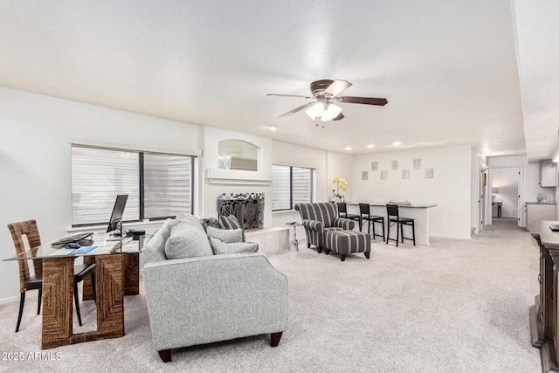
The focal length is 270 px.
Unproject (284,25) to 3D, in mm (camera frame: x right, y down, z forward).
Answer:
(33, -1090, 1864)

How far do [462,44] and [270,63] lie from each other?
1.51m

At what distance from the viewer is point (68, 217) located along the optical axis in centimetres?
352

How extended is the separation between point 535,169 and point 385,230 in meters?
5.85

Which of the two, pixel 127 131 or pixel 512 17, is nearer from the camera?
pixel 512 17

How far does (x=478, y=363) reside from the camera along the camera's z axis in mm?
1941

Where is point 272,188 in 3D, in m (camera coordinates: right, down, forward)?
(-0.15, 0.04, 6.37)

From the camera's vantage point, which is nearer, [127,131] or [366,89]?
[366,89]

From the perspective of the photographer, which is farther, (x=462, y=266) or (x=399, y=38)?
(x=462, y=266)

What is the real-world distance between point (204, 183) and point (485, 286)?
4298 millimetres

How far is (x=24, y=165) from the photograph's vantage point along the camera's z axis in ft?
10.4

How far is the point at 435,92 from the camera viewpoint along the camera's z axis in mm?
3090

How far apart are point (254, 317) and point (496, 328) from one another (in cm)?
216

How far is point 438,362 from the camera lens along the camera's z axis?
1951mm

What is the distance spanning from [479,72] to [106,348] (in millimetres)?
4002

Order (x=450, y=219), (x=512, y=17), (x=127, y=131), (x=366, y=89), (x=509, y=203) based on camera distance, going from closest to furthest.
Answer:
(x=512, y=17) → (x=366, y=89) → (x=127, y=131) → (x=450, y=219) → (x=509, y=203)

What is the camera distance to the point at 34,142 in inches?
128

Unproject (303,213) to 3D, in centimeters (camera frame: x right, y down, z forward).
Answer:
(48, 54, 551)

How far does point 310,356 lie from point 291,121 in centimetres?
339

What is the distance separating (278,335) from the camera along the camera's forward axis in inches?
84.7

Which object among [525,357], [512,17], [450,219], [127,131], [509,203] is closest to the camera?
[512,17]

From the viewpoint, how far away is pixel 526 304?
289 cm

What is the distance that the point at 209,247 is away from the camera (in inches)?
89.0
